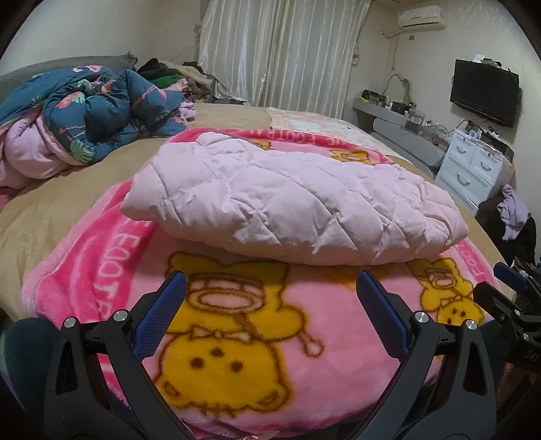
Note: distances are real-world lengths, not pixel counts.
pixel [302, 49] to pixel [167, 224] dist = 2.96 m
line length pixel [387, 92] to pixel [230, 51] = 2.26 m
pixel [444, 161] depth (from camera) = 1.20 m
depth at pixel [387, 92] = 2.28 m
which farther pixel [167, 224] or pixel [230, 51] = pixel [230, 51]
